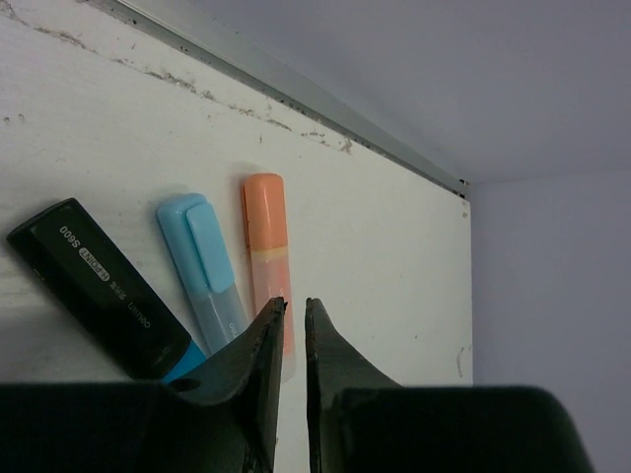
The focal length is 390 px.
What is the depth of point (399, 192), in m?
0.404
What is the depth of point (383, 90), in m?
0.292
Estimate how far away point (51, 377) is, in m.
0.130
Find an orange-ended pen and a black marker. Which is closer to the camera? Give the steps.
Orange-ended pen: pixel (263, 191), depth ≈ 20.1 cm
Black marker: pixel (62, 243), depth ≈ 12.4 cm
Compare the depths: 12.4 < 20.1
Answer: black marker
